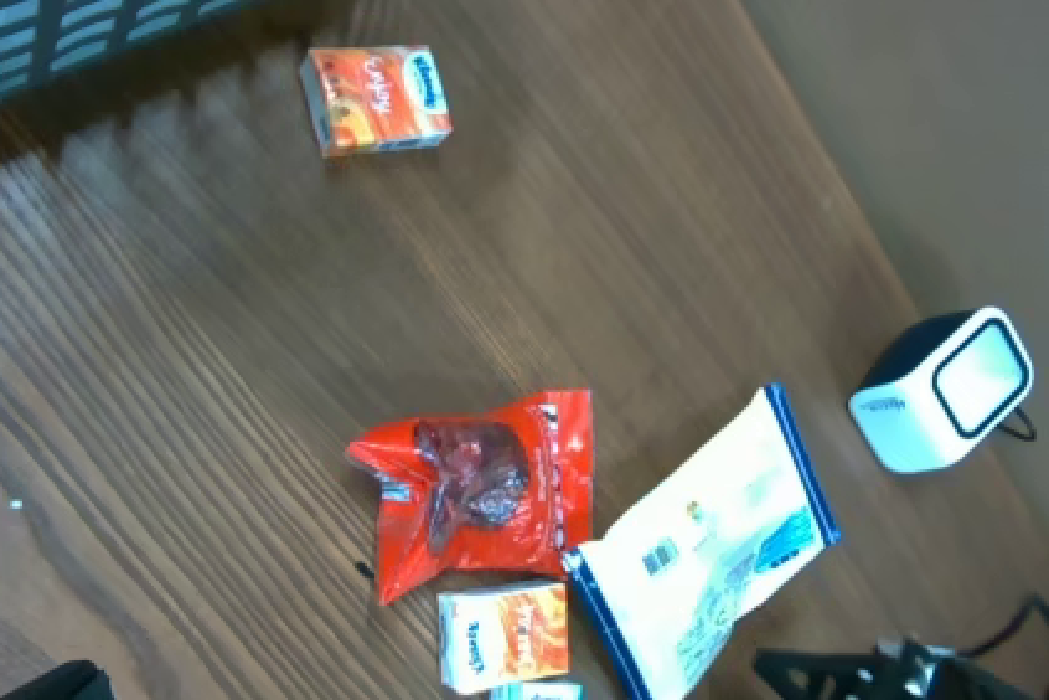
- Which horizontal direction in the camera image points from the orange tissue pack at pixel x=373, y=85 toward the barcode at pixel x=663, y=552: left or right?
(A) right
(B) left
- A
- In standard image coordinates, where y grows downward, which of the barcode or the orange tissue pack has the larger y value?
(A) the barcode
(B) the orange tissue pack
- A
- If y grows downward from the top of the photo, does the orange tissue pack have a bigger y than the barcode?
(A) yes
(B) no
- B
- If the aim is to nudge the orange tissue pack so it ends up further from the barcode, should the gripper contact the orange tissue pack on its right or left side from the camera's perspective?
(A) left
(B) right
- B
